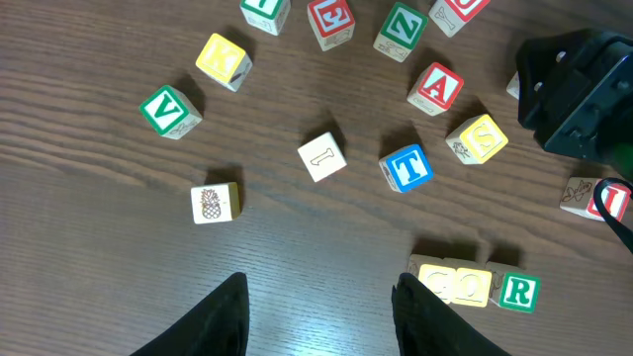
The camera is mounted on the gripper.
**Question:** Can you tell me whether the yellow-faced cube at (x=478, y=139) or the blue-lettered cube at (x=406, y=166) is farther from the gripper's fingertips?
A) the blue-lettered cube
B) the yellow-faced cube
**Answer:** B) the yellow-faced cube

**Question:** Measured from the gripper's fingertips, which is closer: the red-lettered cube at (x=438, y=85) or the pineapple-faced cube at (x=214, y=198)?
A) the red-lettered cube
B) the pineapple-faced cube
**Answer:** B) the pineapple-faced cube

